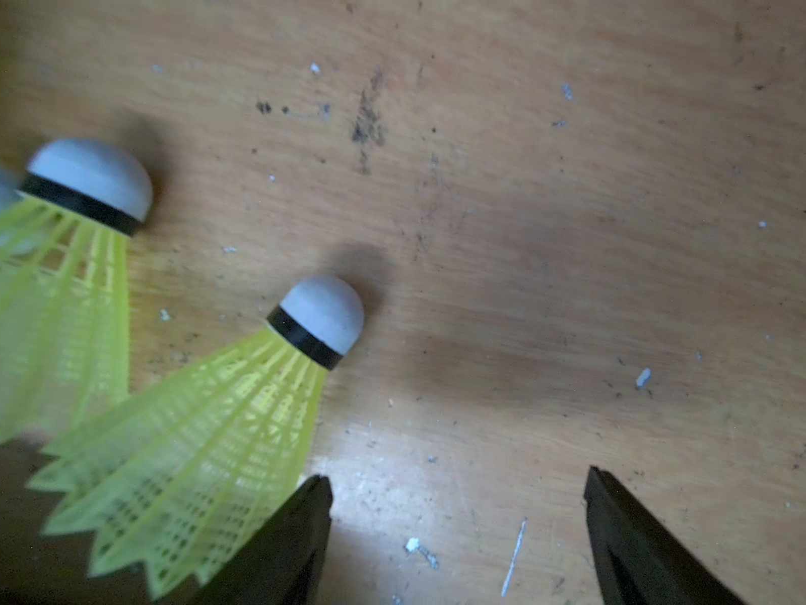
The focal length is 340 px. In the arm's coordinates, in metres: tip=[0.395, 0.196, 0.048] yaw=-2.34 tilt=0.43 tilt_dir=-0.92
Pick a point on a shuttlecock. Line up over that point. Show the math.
Shuttlecock: at (83, 173)
Spot straight below the gripper: (441, 436)
Error right in the image ≈ -0.108 m
Error up in the image ≈ 0.085 m
Image right, in the arm's axes = (cos(yaw), sin(yaw)) = (cos(-2.34), sin(-2.34)) = (-0.696, -0.718)
Image up, in the arm's axes = (-sin(yaw), cos(yaw)) = (0.718, -0.696)
Move = error right · image right + error up · image up = -0.108 · (-0.696, -0.718) + 0.085 · (0.718, -0.696) = (0.136, 0.018) m
New position = tip + move = (0.395, 0.196) + (0.136, 0.018) = (0.531, 0.214) m
Length of the move = √(0.136² + 0.018²) = 0.137 m
Lined up already (within 0.02 m)? 0.137 ≥ 0.02, so no
